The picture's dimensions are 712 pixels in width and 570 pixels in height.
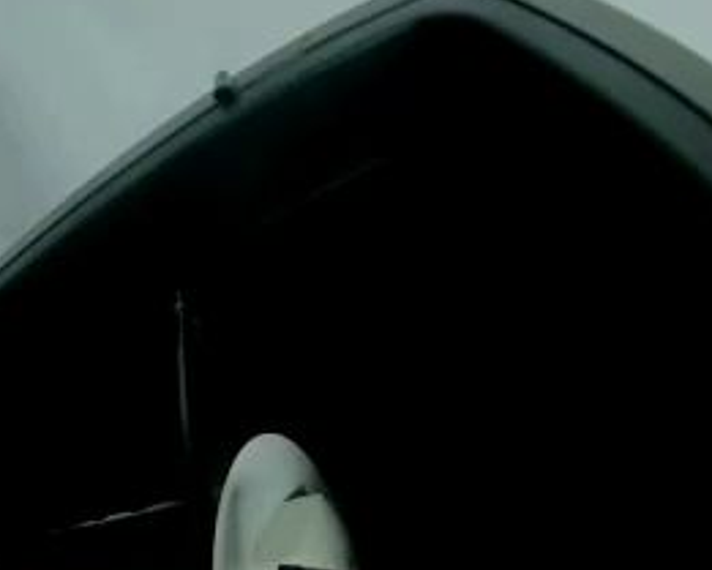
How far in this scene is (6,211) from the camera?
0.44m

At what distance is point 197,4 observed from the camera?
38.2 centimetres

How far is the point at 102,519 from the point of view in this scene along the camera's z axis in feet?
1.20

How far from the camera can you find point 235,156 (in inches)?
5.67

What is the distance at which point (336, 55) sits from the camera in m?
0.14

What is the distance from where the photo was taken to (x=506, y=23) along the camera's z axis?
4.50 inches

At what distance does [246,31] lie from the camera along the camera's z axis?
1.370 feet

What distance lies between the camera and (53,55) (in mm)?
356
